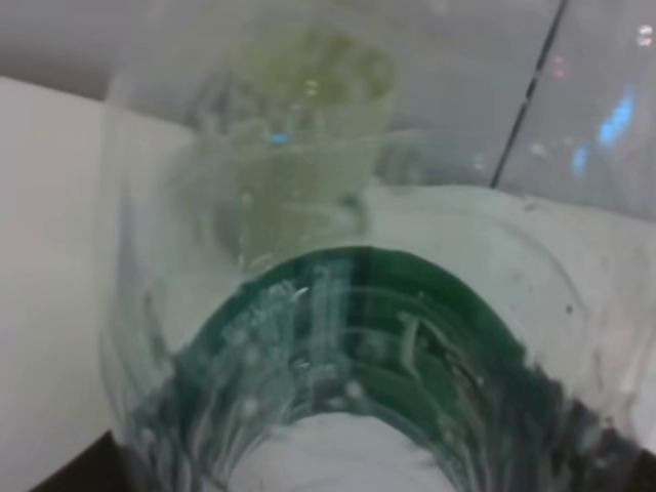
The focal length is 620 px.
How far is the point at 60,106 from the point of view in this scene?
15.47 inches

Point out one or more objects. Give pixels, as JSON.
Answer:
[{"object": "bottle", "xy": [338, 306]}]

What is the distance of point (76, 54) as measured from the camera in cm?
39.0

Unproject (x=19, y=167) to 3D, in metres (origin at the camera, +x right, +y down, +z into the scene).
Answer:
(-0.167, -0.045, 0.341)

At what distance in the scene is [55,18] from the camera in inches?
14.90

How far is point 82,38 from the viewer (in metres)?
0.382

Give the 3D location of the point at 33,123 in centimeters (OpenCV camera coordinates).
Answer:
(-17.5, -7.6, 37.4)

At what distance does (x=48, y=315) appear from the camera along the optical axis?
27.1cm

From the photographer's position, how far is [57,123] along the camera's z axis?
1.243 feet

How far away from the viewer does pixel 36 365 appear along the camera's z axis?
0.821 ft

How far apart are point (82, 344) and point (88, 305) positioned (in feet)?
0.073

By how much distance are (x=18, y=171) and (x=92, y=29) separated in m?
0.102

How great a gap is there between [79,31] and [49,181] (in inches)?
4.16

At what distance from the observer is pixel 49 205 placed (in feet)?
1.057
